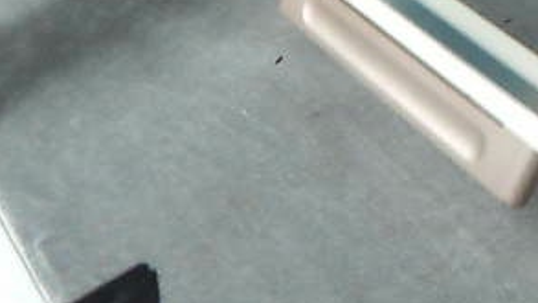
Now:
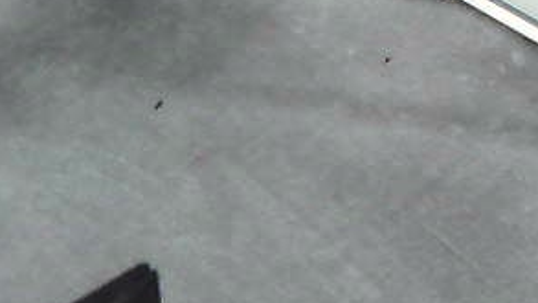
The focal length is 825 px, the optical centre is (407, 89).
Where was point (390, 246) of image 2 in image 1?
[504, 213]
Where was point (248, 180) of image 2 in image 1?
[364, 139]
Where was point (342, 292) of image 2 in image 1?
[455, 255]
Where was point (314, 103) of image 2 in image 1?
hidden
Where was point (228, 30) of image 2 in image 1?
out of view
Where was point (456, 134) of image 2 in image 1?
out of view
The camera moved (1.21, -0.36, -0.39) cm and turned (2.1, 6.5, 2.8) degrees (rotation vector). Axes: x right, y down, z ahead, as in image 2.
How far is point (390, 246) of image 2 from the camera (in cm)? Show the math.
Match in image 1: (504, 213)
Lens distortion: small
Without the rotation = (504, 213) rotated by (-2.1, -6.5, -2.8) degrees = (417, 240)
Disparity in x = 417 - 390 = 27 px
Pixels from centre = 417 - 407 = 10 px
Depth = (focal length × move right - pixels from centre × move ahead) / disparity = (825 × 1.21 - 10 × (-0.39)) / 27 = (998.25 - (-3.9)) / 27 = 1002.15 / 27 = 37.1 cm
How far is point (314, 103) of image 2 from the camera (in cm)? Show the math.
Match in image 1: hidden, so can't triangulate
Depth by eye ≈ 43.1 cm
